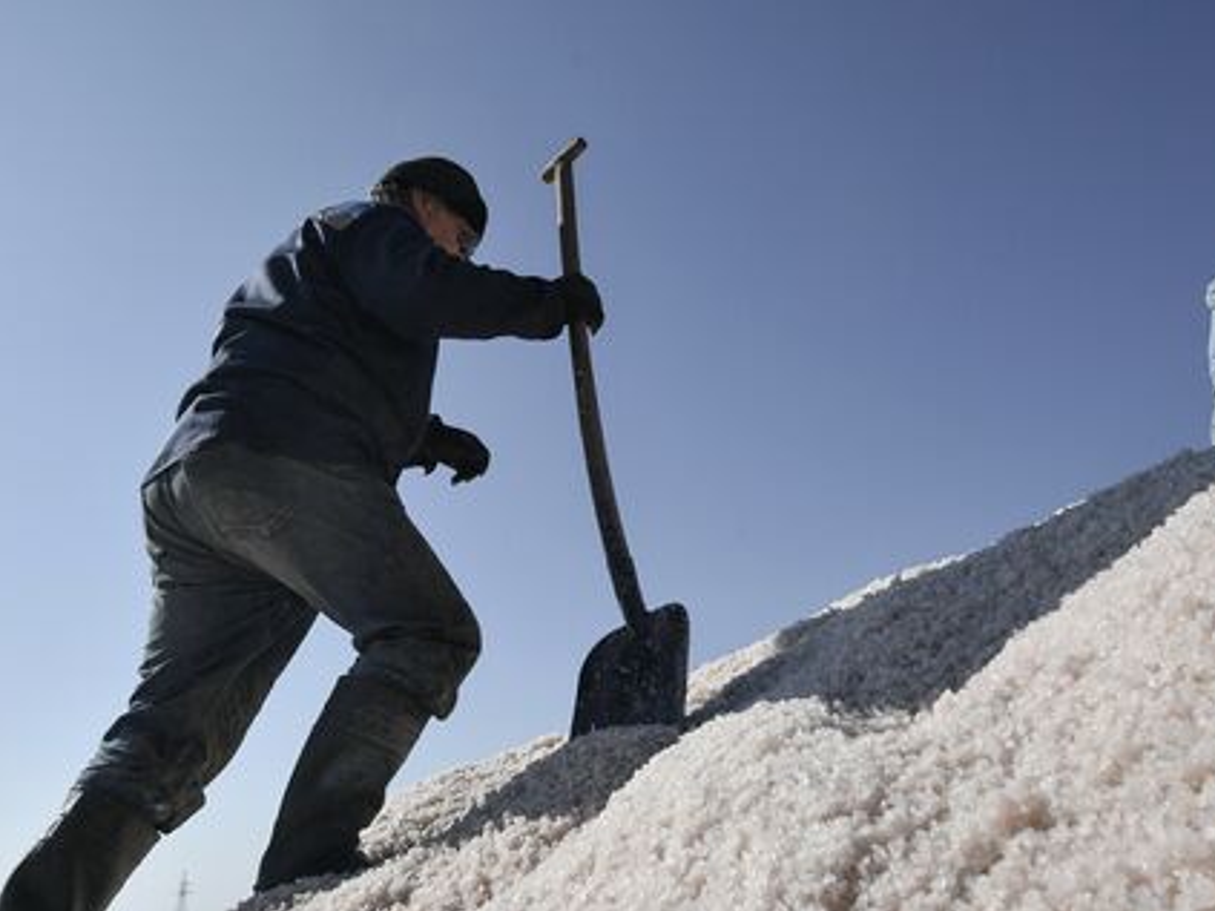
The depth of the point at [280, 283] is 263cm.
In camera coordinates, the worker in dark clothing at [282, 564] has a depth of 244cm.
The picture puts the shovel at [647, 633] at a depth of 275cm.
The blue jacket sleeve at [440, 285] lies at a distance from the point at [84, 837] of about 107cm.
